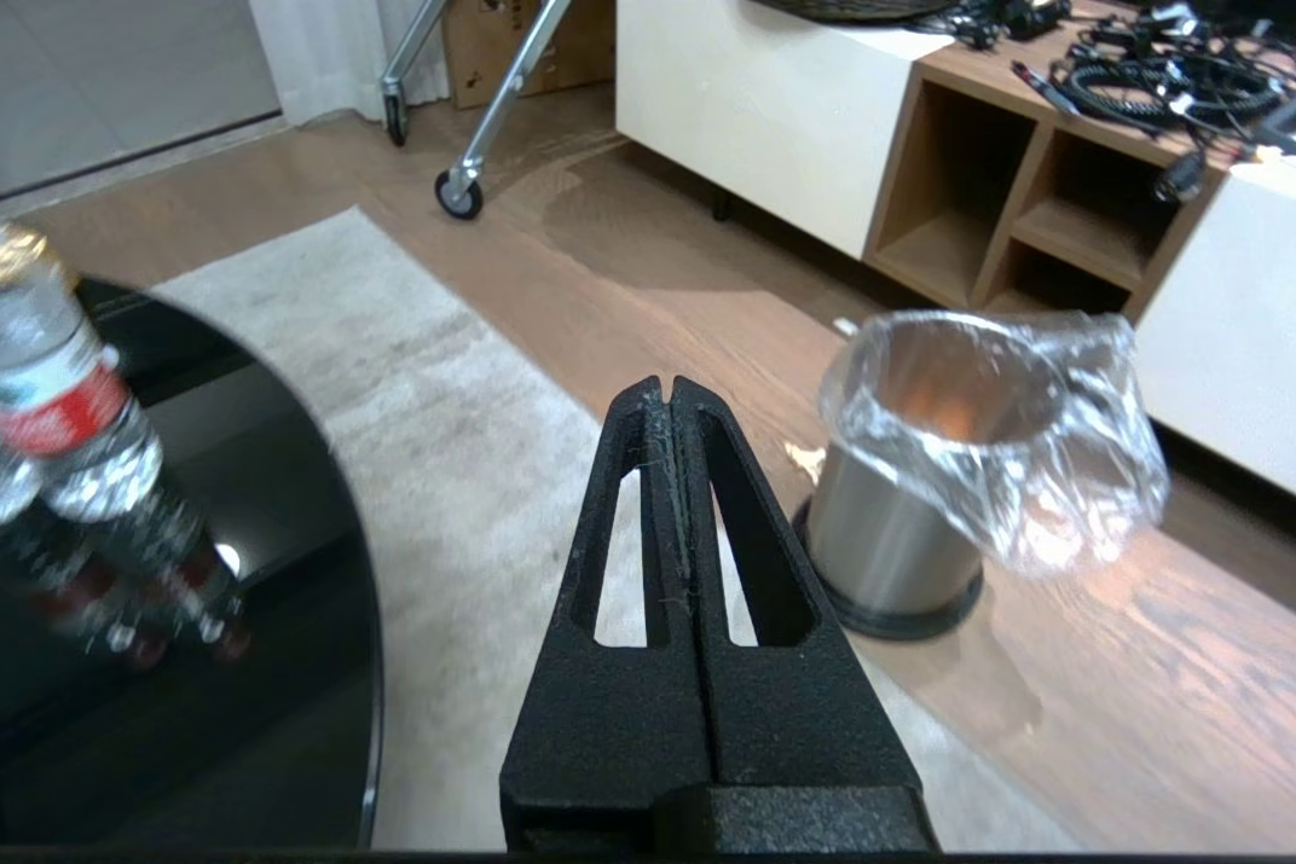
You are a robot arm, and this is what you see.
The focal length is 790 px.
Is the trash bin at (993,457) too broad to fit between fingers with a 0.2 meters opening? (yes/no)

yes

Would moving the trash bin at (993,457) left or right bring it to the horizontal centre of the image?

left

